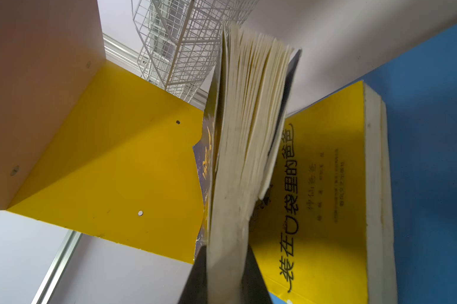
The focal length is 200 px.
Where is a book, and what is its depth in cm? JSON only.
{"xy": [234, 150], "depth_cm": 8.3}
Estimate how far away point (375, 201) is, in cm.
11.4
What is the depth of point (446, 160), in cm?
11.1
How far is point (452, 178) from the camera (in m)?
0.106
